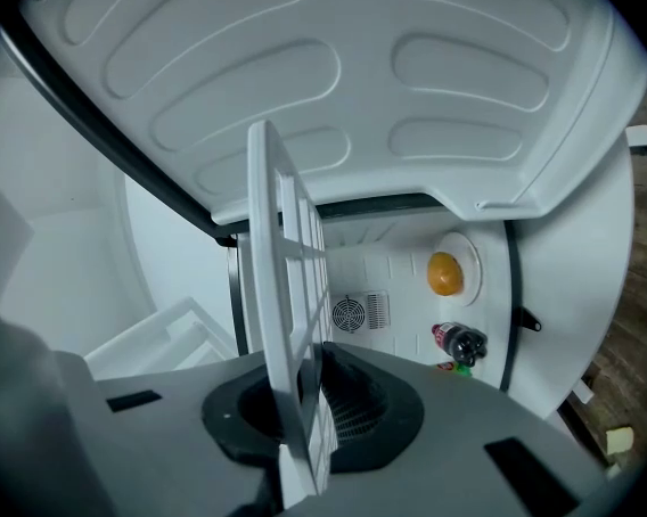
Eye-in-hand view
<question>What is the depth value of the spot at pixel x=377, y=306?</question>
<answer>364 mm</answer>
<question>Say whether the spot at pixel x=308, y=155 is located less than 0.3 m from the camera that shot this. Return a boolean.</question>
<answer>true</answer>
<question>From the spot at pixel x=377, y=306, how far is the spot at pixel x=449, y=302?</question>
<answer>159 mm</answer>
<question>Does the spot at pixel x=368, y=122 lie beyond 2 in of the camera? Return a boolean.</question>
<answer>true</answer>
